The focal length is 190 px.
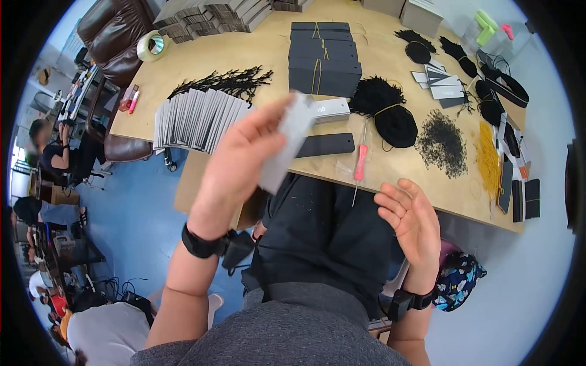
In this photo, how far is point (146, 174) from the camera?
1.053 metres

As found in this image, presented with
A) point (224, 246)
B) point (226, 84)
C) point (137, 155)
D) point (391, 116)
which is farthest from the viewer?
point (137, 155)

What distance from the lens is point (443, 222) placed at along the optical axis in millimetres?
773

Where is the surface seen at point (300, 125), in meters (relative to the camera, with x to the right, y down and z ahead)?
(0.007, -0.073, 0.213)

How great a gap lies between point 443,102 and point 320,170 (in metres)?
0.363

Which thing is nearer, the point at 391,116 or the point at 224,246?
the point at 224,246

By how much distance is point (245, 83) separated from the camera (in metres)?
0.347

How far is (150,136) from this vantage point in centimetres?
35.6

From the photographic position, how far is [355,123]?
32.4 cm

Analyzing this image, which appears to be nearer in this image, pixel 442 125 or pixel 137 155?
pixel 442 125

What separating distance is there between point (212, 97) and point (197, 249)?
29.0 centimetres

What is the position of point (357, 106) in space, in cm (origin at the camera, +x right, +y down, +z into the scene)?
(12.4, -15.9, 32.9)

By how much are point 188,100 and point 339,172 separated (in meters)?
0.351

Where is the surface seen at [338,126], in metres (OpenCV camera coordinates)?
(0.082, -0.112, 0.325)

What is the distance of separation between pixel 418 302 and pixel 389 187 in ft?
0.721

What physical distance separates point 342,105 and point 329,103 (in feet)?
0.074

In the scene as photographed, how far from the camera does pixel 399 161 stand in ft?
1.008

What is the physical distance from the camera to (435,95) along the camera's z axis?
0.311m

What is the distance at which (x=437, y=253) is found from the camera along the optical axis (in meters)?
0.209

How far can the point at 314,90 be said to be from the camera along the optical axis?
0.323 meters

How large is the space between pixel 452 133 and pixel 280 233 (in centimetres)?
47.8

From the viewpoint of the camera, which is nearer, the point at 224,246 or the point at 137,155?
the point at 224,246

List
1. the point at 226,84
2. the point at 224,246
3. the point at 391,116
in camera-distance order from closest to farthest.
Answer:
1. the point at 224,246
2. the point at 391,116
3. the point at 226,84
